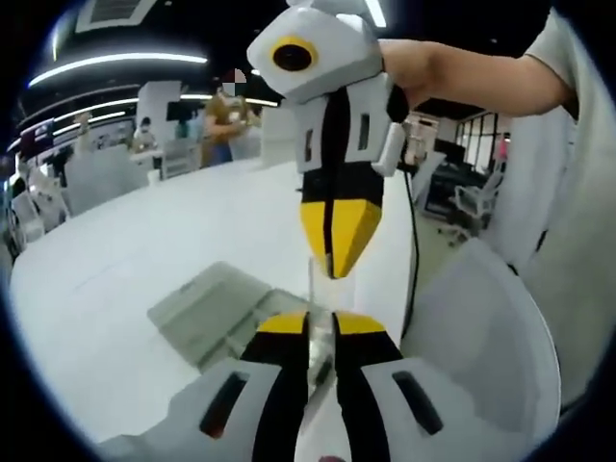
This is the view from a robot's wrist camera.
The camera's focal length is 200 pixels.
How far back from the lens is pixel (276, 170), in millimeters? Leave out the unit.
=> 1158
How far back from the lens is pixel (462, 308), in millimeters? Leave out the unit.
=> 206
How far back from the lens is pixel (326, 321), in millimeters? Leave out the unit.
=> 109
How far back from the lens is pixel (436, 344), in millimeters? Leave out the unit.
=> 211
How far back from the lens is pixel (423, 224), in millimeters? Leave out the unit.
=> 2538
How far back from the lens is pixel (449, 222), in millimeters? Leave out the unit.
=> 2496
